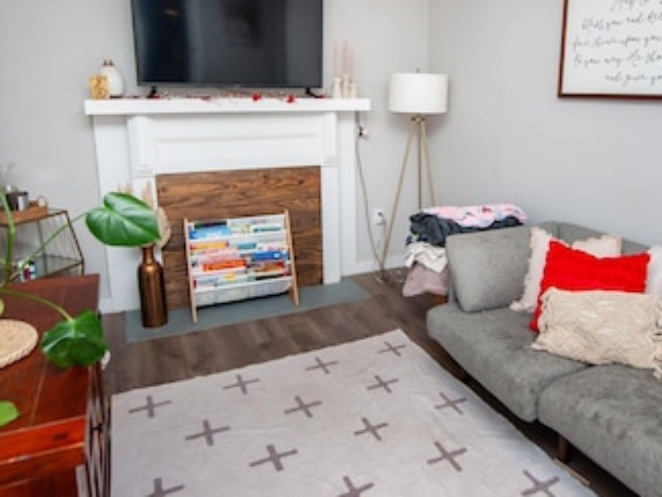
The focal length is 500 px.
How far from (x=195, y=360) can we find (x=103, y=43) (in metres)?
1.94

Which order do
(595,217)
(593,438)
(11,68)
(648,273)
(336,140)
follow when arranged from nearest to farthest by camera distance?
(593,438) < (648,273) < (595,217) < (11,68) < (336,140)

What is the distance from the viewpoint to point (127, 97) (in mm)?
3203

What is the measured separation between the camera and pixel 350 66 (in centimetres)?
361

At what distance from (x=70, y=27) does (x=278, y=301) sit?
82.3 inches

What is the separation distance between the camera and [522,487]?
1.84 m

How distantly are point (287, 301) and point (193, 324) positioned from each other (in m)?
0.61

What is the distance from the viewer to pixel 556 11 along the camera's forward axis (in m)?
2.53

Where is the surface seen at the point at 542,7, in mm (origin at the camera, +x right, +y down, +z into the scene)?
(1231, -1399, 2622)

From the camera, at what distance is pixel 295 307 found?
3462 millimetres

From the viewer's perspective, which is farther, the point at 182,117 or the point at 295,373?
the point at 182,117

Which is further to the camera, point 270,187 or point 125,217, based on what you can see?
point 270,187

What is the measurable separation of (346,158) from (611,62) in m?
1.95

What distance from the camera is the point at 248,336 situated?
123 inches

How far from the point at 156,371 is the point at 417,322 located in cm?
148

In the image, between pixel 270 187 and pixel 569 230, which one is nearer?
pixel 569 230

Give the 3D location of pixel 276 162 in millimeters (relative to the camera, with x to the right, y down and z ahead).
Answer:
(-342, -609, 3479)

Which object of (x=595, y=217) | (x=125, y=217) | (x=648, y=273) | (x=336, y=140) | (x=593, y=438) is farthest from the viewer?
(x=336, y=140)

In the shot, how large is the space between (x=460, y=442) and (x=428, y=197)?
2.37 meters

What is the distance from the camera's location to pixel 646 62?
6.81 ft

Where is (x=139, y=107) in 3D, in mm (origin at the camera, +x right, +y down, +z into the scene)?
(-1088, -847, 3042)

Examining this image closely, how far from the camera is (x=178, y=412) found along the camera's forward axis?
243 cm

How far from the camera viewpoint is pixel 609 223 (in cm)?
245
